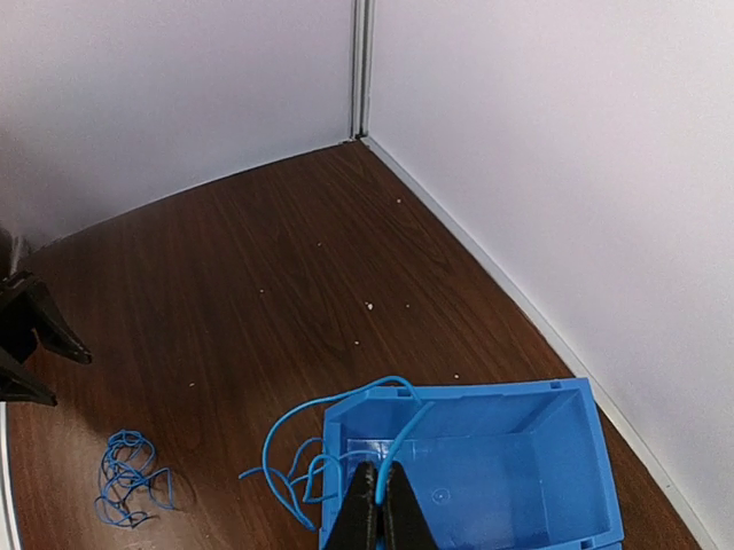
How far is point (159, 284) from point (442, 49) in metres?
0.519

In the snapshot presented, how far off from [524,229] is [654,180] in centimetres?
20.4

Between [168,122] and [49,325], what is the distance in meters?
0.455

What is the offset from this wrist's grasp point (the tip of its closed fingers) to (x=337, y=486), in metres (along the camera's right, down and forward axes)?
(-0.031, 0.126, 0.203)

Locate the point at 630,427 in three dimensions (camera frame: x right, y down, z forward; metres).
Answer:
(0.331, 0.200, 0.397)

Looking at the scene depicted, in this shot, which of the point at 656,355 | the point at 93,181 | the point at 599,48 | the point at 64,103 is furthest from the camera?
the point at 93,181

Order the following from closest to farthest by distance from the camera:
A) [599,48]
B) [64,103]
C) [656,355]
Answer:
1. [599,48]
2. [656,355]
3. [64,103]

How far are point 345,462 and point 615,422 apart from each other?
0.339 m

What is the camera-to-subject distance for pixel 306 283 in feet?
1.663

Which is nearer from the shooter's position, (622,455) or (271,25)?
(622,455)

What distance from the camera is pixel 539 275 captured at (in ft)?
1.605

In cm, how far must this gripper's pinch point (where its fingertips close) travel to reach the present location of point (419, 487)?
30.0

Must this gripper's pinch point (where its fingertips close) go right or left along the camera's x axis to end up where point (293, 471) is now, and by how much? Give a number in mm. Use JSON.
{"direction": "left", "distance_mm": 81}

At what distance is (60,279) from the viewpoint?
1.577ft

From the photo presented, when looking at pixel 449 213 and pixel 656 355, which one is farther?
pixel 449 213

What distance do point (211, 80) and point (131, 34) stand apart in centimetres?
16.4

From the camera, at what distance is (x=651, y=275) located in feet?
1.086

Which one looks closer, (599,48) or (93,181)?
(599,48)

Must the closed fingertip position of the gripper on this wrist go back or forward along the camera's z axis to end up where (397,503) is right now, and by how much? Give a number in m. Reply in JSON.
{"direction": "back", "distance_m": 0.022}

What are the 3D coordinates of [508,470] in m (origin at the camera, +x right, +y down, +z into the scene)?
(0.142, 0.206, 0.353)

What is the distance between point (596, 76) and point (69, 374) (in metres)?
0.700

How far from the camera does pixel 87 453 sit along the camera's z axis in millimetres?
328

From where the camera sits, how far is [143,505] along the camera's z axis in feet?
0.999

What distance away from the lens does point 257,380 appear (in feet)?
1.354

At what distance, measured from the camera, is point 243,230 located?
0.564m

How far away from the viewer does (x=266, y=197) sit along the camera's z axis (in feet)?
2.014

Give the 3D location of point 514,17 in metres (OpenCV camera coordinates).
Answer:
(0.162, -0.292, 0.359)
